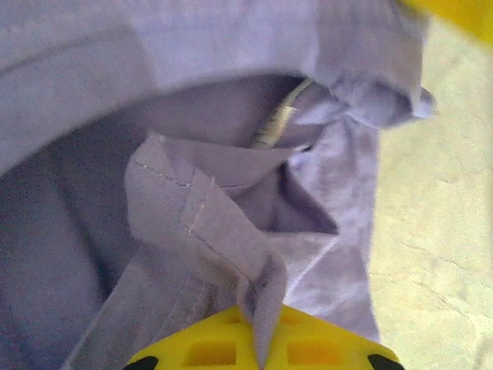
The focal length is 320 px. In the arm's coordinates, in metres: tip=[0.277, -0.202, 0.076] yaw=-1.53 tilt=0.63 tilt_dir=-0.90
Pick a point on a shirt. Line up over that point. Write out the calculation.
Shirt: at (206, 223)
Where the gripper would land: (198, 272)
Gap right in the image ≈ -0.015 m, ignoring height (the point only appears right of the landing spot because of the viewpoint)
Gap up in the image ≈ 0.030 m
Image right, in the arm's axes = (cos(yaw), sin(yaw)) = (cos(-1.53), sin(-1.53)) = (0.041, -0.999)
Image up, in the arm's axes = (-sin(yaw), cos(yaw)) = (0.999, 0.041)
Move = gap right * image right + gap up * image up = -0.015 * (0.041, -0.999) + 0.030 * (0.999, 0.041) = (0.029, 0.016) m
Target = tip + move = (0.277, -0.202) + (0.029, 0.016) = (0.306, -0.186) m
Distance to move = sqrt(0.029^2 + 0.016^2) = 0.033 m
Lined up already (within 0.02 m)? 0.033 >= 0.02, so no
